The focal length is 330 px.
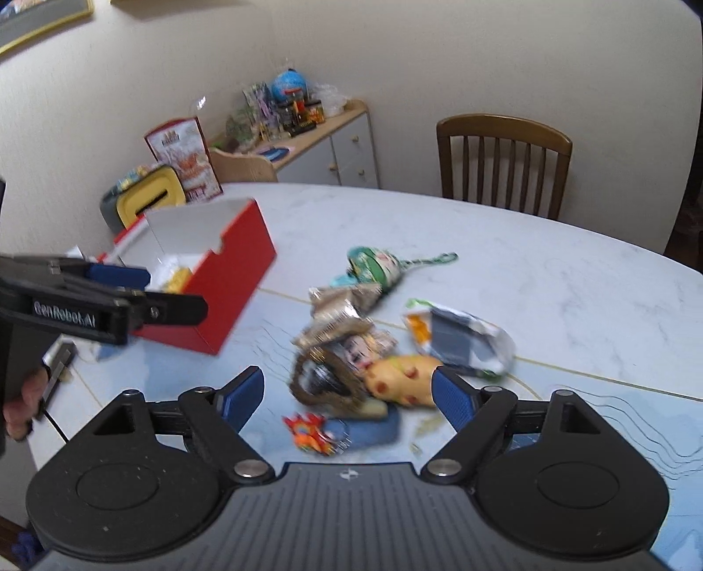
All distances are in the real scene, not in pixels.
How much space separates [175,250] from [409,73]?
3.082ft

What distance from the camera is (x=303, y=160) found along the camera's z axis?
0.844m

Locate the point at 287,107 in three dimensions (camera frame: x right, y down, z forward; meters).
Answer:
(-0.205, -0.620, 0.960)

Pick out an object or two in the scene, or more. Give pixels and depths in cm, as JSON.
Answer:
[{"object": "yellow spotted plush", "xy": [402, 378], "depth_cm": 27.9}]

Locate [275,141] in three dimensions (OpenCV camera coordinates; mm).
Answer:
(-227, -475, 933)

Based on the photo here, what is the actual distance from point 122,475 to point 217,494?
0.82 inches

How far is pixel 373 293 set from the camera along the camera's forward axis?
0.379m

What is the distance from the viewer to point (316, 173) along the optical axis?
91.1 centimetres

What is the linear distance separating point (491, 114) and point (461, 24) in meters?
0.324

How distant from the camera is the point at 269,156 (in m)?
0.819

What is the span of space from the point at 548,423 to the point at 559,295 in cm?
36.8

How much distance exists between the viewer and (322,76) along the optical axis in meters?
1.065

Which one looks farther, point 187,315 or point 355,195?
point 355,195

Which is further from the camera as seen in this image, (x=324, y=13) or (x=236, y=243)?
(x=324, y=13)

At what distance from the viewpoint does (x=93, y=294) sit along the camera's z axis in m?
0.114

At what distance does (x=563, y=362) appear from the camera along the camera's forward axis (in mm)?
296

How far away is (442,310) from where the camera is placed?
30.5 cm

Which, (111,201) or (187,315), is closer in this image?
(187,315)
